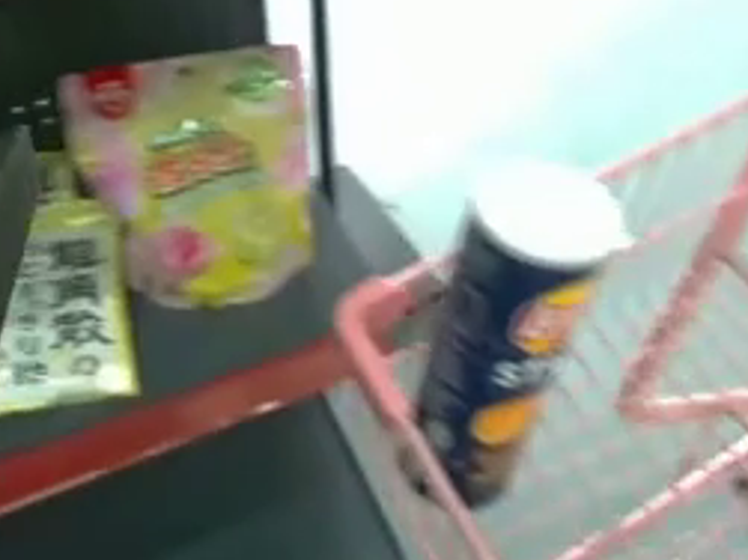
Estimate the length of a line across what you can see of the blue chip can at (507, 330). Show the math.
Real size ≈ 5.8 cm
Opposite edges: (446, 301), (559, 355)
Apparent size = sqrt((559 - 446)^2 + (355 - 301)^2) = 125 px
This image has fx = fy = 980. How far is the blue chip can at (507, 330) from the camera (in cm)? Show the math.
Depth = focal length * real size / apparent size = 980 * 5.8 / 125 = 45.5 cm
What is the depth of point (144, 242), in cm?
73.8
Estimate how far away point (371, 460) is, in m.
1.211
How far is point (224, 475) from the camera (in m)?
1.111
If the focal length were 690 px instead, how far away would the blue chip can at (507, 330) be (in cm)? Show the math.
Depth = focal length * real size / apparent size = 690 * 5.8 / 125 = 32.0 cm
